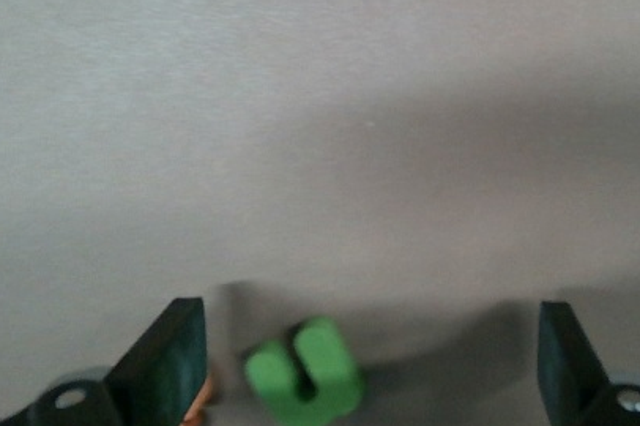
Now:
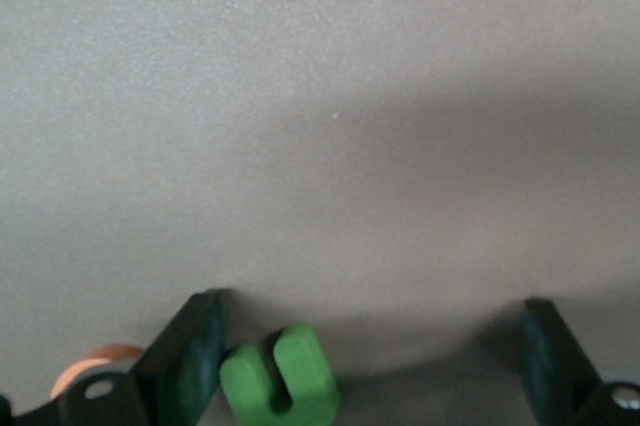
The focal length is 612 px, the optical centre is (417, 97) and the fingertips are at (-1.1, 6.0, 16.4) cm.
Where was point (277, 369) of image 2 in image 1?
[299, 359]
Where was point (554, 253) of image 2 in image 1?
[566, 246]
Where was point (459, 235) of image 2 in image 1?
[474, 230]
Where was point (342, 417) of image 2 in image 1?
[367, 401]
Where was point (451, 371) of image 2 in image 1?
[468, 356]
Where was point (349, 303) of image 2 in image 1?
[365, 295]
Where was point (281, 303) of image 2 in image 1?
[298, 297]
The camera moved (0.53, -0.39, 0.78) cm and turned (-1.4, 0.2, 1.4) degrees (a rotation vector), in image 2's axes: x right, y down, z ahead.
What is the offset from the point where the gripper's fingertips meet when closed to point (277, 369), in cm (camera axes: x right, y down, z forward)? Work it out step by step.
Match in image 1: (299, 359)
Lens distortion: small
Without the rotation = (299, 359) rotated by (1.4, -0.2, -1.4) degrees = (304, 344)
Shift in x = 304 - 277 = 27 px
Pixels from centre = 304 - 417 = -113 px
Depth = (focal length * move right - pixels from centre * move ahead) / shift = (612 * 0.53 - (-113) * 0.78) / 27 = (324.36 - (-88.14)) / 27 = 412.5 / 27 = 15.3 cm
Right of the camera = (x - centre x) * depth / focal length = (277 - 417) * 15.3 / 612 = -3.5 cm
Down from the camera = (y - centre y) * depth / focal length = (369 - 97) * 15.3 / 612 = 6.8 cm
Offset = (right, down, depth) - fingertips = (-3.5, 6.8, 15.3) - (-1.1, 6.0, 16.4) = (-2.4, 0.8, -1.1) cm
Between the fingers? maybe
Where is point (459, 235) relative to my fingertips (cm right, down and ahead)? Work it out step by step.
Match in image 1: (474, 230)
Lens distortion: small
Without the rotation = (474, 230) rotated by (1.4, -0.2, -1.4) degrees = (475, 213)
Shift in y = 213 - 235 = -22 px
Pixels from centre = 213 - 97 = 116 px
Depth = (focal length * move down - pixels from centre * move ahead) / shift = (612 * (-0.39) - 116 * 0.78) / (-22) = (-238.68 - 90.48) / (-22) = -329.16 / (-22) = 15.0 cm
Right of the camera = (x - centre x) * depth / focal length = (459 - 417) * 15.0 / 612 = 1.0 cm
Down from the camera = (y - centre y) * depth / focal length = (235 - 97) * 15.0 / 612 = 3.4 cm
Offset = (right, down, depth) - fingertips = (1.0, 3.4, 15.0) - (-1.1, 6.0, 16.4) = (2.1, -2.6, -1.4) cm
Between the fingers? no
